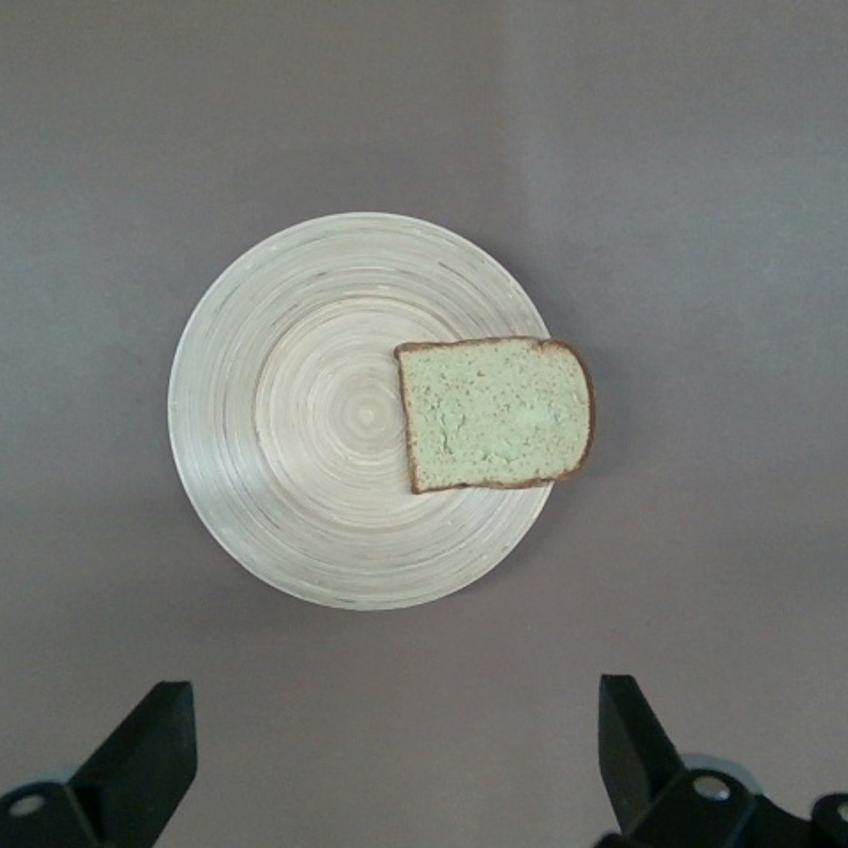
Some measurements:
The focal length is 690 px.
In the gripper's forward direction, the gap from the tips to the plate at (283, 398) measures 15 inches.
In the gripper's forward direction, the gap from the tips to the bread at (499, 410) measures 13 inches.
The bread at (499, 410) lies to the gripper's right.
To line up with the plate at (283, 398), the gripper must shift left.
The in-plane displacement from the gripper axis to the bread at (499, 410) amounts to 2 inches right and 2 inches up.
